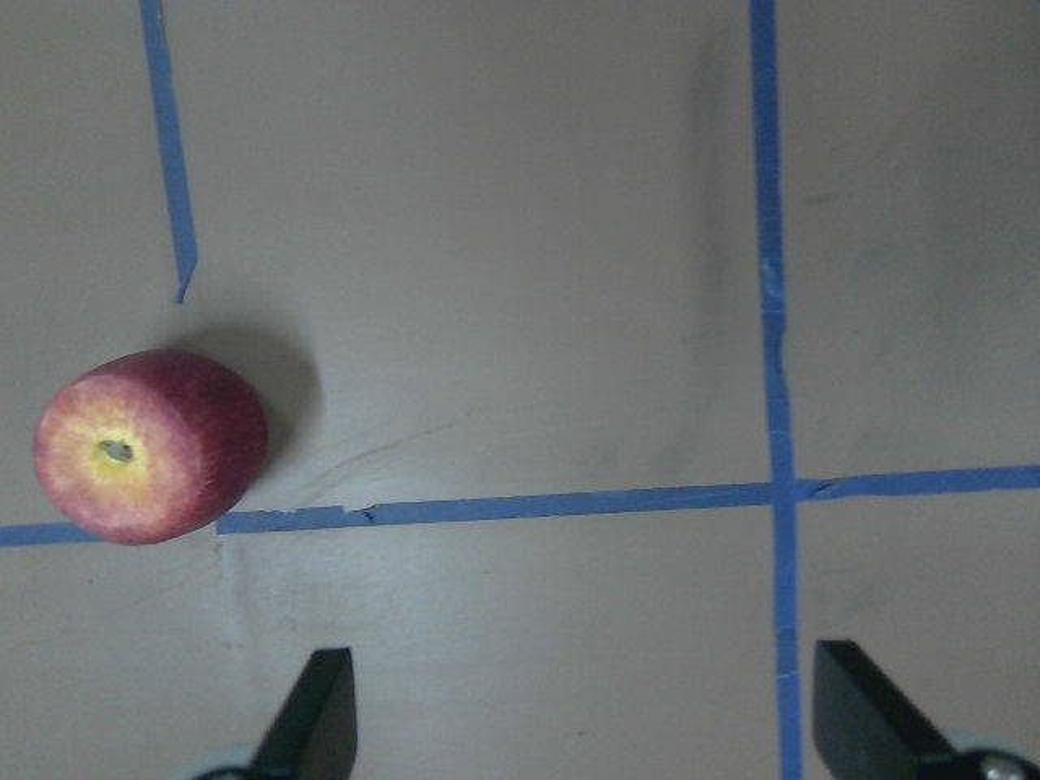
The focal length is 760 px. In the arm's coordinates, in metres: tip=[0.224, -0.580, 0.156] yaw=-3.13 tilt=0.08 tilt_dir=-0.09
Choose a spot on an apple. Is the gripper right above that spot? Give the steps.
Apple: pixel (150, 446)
Where the gripper would land: (581, 484)
Gap right in the picture ≈ -0.155 m
Gap up in the picture ≈ 0.029 m
Picture right, in the arm's axes = (cos(yaw), sin(yaw)) = (cos(-3.13), sin(-3.13)) = (-1.000, -0.012)
Picture up, in the arm's axes = (-sin(yaw), cos(yaw)) = (0.012, -1.000)
Move = gap right × picture right + gap up × picture up = -0.155 × (-1.000, -0.012) + 0.029 × (0.012, -1.000) = (0.155, -0.027) m
New position = tip + move = (0.224, -0.580) + (0.155, -0.027) = (0.379, -0.607) m
Length of the move = √(0.155² + (-0.027)²) = 0.157 m
Lined up (within 0.02 m)? 0.157 ≥ 0.02, so no
